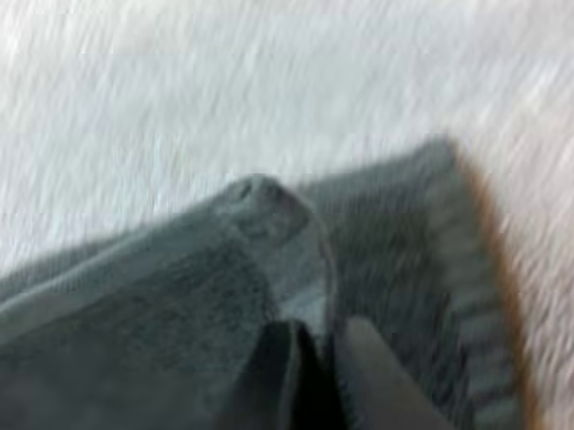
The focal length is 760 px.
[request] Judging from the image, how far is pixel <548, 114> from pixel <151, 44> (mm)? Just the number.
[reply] 138
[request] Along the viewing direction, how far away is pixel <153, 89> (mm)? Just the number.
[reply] 259
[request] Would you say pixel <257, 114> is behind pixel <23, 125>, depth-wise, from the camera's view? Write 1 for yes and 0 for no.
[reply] 0
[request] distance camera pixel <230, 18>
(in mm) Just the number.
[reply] 249
